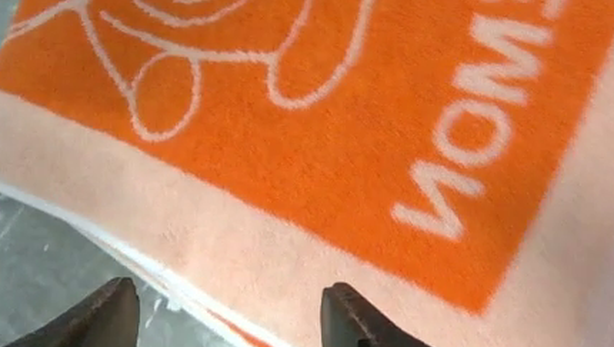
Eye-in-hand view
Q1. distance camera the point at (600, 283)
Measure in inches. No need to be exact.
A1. 7

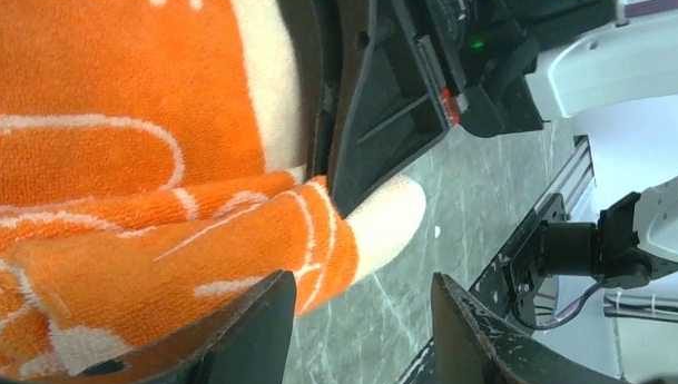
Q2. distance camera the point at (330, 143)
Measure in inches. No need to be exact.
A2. 9

